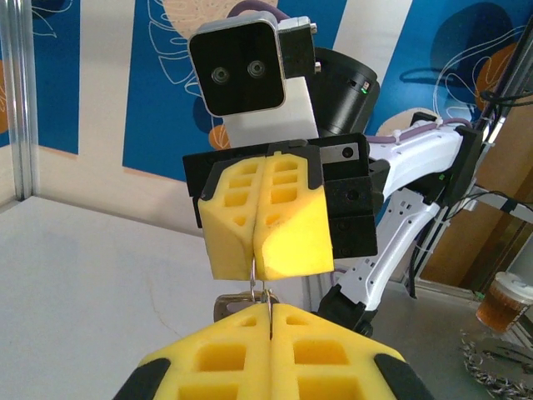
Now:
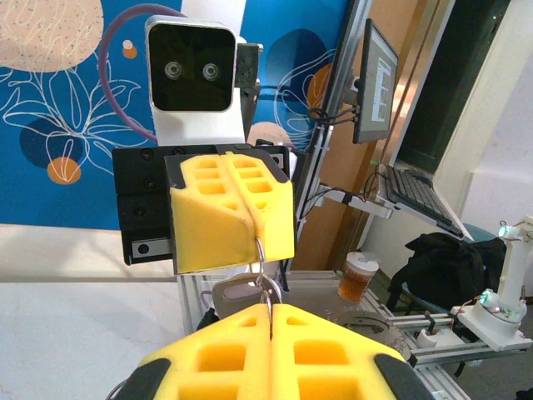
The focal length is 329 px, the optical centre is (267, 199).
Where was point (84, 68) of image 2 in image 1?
hidden
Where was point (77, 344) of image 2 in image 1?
[210, 291]
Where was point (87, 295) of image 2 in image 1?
hidden
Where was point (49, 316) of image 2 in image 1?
[191, 262]
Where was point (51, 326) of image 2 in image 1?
[192, 270]
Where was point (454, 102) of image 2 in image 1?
out of view
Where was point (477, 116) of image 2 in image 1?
out of view
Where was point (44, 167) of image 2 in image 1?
[206, 133]
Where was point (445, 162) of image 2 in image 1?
out of view
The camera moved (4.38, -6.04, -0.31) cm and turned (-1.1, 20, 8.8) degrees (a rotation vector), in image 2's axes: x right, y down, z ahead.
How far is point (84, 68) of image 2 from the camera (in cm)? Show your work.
In image 1: hidden, so can't triangulate
Estimated depth ≈ 62.3 cm
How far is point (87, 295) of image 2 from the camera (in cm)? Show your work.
In image 1: hidden, so can't triangulate
Estimated depth ≈ 72.6 cm
